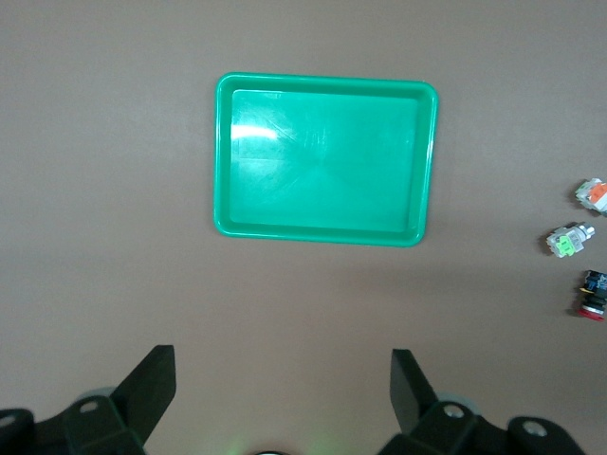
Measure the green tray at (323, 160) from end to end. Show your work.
Actual size ≈ 33.4 cm
Edges: (217, 154), (431, 165)
Size in pixels = √((431 − 217)² + (165 − 154)²) = 214 px
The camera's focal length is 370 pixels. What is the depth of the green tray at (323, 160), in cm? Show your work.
Distance = focal length × actual size / size in pixels = 370 × 33.4 / 214 = 57.7 cm
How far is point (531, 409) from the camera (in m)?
0.660
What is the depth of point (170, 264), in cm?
62.8
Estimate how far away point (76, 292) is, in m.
0.640
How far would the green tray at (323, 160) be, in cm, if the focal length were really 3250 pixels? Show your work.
Distance = focal length × actual size / size in pixels = 3250 × 33.4 / 214 = 507.2 cm
